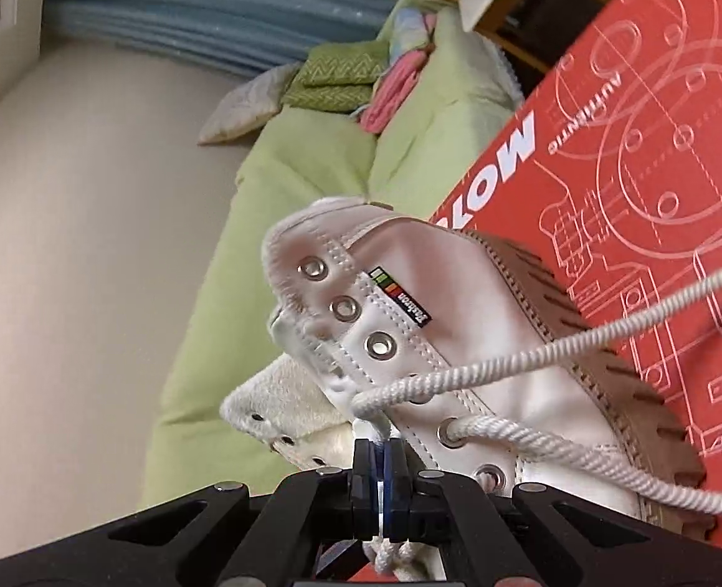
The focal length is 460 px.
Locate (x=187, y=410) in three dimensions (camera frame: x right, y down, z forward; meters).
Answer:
(-0.423, 0.273, 1.044)

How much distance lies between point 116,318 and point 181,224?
18.83 inches

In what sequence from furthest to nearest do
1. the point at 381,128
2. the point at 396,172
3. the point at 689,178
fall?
the point at 381,128 → the point at 396,172 → the point at 689,178

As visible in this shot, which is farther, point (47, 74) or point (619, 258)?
point (47, 74)

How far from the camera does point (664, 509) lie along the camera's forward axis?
102mm

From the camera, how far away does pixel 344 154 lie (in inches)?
68.28

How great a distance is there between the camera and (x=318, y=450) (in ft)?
0.516

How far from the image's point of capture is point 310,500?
84mm

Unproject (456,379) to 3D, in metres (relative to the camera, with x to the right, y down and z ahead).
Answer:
(0.024, 0.022, 0.115)

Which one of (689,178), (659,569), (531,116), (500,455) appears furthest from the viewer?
(531,116)

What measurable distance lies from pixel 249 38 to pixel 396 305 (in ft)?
8.011

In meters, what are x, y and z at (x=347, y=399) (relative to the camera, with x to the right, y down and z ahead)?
(-0.004, 0.034, 0.145)

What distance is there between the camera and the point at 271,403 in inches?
6.66

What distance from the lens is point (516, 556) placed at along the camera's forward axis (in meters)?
0.057

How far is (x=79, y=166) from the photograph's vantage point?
1672mm

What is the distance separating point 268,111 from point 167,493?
5.062 feet

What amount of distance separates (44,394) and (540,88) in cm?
150.7

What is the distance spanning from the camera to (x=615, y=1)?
0.224 meters

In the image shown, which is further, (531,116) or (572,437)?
(531,116)

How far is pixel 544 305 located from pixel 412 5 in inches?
81.59

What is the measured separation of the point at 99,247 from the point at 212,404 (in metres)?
0.889

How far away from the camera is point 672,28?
175 mm

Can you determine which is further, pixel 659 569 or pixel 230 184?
pixel 230 184
